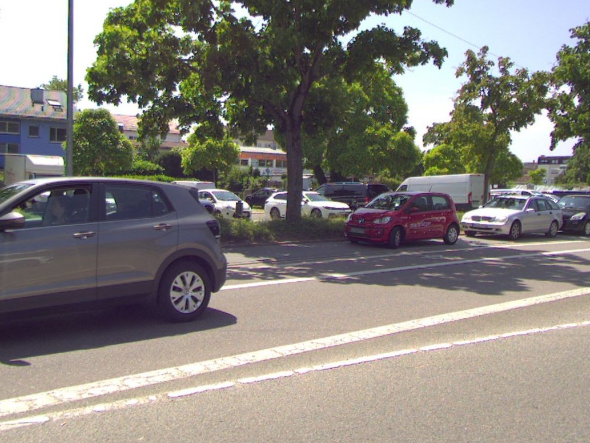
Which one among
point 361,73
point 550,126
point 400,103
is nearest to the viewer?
point 361,73

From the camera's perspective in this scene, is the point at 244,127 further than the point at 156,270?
Yes

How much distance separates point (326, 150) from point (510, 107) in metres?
26.1

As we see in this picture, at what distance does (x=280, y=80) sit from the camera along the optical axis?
14.4 metres

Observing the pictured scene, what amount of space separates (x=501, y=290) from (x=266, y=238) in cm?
742

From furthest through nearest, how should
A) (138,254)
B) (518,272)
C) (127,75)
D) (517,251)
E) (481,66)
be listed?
(481,66) > (127,75) > (517,251) > (518,272) > (138,254)

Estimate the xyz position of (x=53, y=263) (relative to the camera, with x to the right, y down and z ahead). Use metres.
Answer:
(-2.30, 0.39, 5.14)

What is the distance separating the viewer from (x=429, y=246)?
15.1 meters

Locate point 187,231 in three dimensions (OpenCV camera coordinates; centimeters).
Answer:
(-119, 11, 612)

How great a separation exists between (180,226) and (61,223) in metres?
1.35

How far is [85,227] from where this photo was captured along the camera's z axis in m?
5.40

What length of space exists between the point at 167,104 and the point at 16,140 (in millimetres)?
34391

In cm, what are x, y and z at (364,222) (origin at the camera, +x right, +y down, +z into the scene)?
(182, 2, 1553)

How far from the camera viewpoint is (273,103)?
16019 millimetres

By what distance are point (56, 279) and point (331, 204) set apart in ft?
71.4

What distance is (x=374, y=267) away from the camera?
10.8 m

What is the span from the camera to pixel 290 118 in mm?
16665

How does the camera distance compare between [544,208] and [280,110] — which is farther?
[544,208]

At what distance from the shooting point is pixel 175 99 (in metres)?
17.4

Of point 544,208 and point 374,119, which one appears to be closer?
point 544,208

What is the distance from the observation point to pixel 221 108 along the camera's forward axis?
19115mm

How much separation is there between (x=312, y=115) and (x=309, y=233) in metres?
3.50

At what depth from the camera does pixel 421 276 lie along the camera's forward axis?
9515 millimetres
